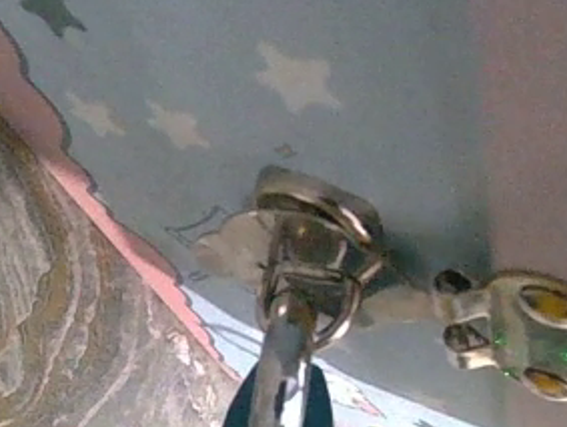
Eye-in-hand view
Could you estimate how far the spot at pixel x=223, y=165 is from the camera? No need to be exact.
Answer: 8 cm
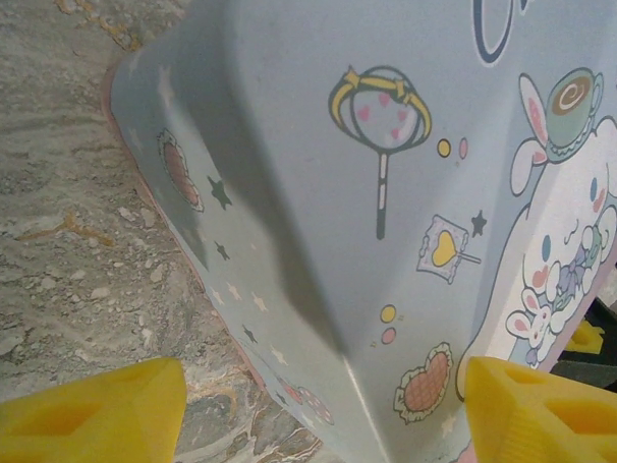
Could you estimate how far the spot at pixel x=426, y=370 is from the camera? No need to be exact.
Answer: 8 cm
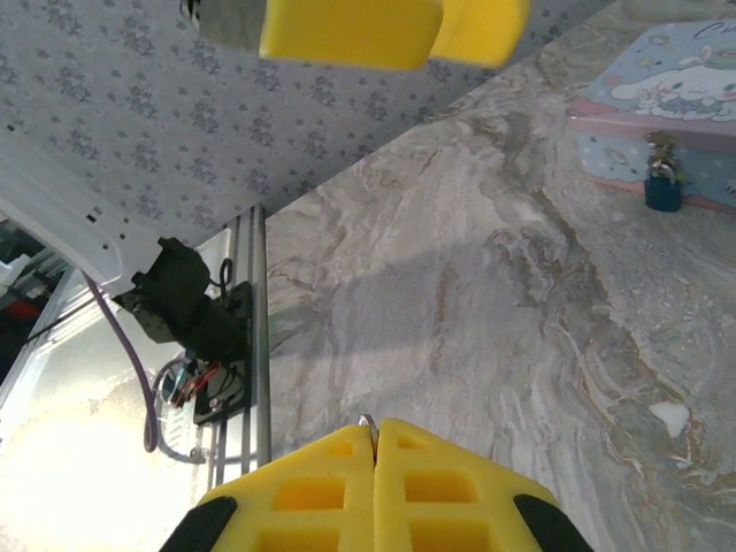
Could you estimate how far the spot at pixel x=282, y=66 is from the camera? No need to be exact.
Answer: 65 cm
